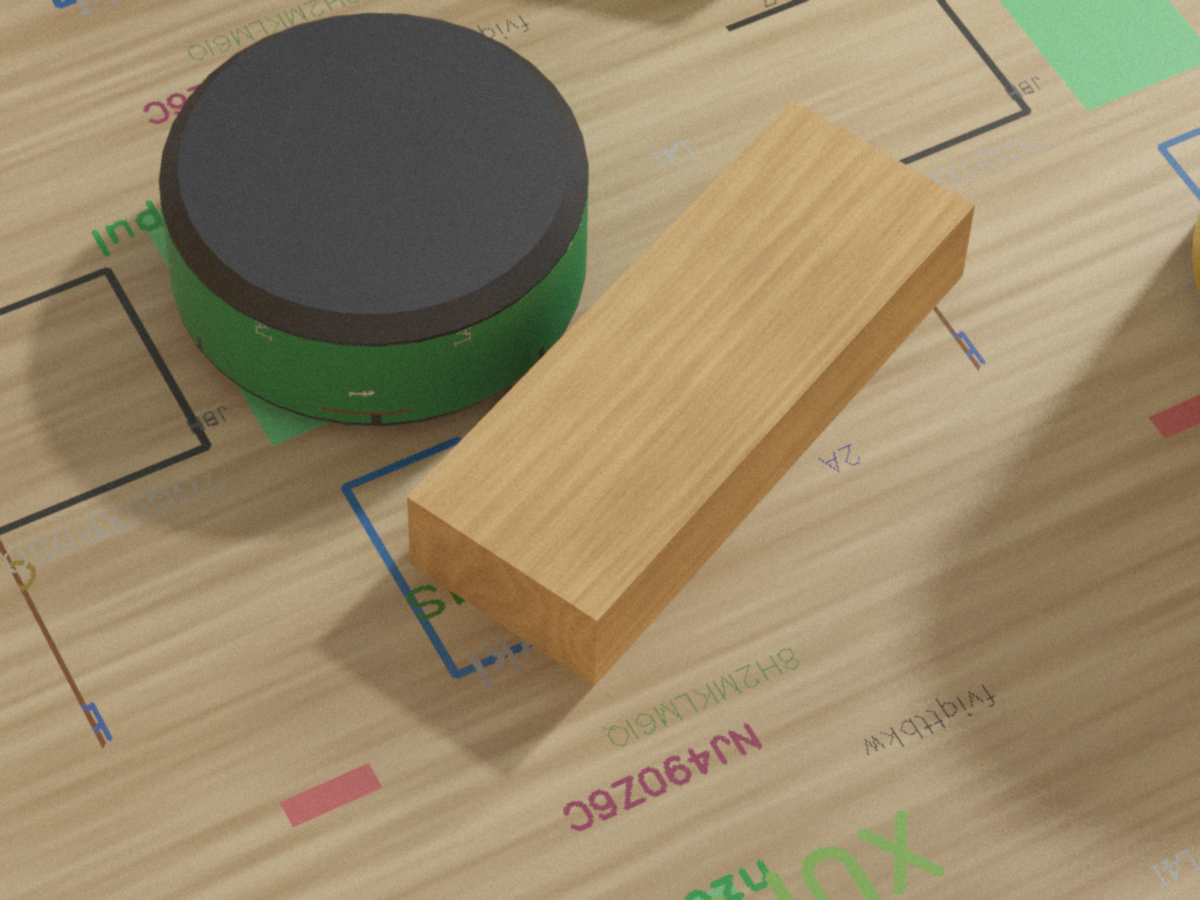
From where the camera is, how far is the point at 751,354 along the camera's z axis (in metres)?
0.674

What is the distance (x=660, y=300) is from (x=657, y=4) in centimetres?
10.2

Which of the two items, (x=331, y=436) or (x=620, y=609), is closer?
(x=620, y=609)

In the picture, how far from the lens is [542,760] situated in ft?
2.122

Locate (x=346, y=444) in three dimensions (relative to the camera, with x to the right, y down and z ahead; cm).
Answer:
(-5.0, -0.1, 68.7)

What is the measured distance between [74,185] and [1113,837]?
25.4 centimetres

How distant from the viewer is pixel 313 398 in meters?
0.680

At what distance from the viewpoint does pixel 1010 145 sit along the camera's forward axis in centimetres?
73.6

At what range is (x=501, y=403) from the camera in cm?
66.6

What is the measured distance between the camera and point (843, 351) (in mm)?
675

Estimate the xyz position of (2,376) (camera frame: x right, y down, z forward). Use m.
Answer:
(-0.120, -0.015, 0.695)

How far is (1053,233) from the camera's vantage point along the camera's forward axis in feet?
2.369

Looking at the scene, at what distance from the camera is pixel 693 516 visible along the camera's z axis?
2.140 feet

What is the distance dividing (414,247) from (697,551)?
0.263 ft

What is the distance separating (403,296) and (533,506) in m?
0.049

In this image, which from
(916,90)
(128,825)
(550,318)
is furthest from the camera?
(916,90)
